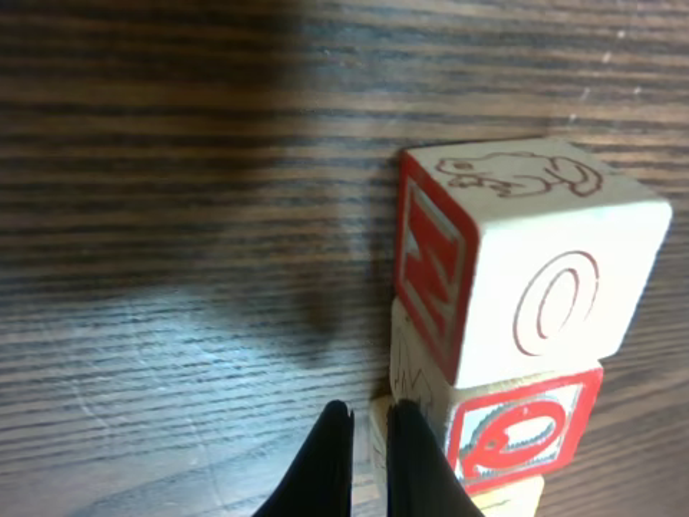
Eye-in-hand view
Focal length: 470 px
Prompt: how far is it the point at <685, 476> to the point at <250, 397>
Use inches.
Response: Close to 7.7 in.

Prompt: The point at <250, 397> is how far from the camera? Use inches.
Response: Roughly 4.2 in.

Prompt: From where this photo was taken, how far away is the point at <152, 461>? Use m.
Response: Around 0.109 m.

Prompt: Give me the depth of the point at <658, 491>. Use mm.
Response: The depth is 192 mm.

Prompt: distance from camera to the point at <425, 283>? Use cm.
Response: Looks like 7.9 cm.

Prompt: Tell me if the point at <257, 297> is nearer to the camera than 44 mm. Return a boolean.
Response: false

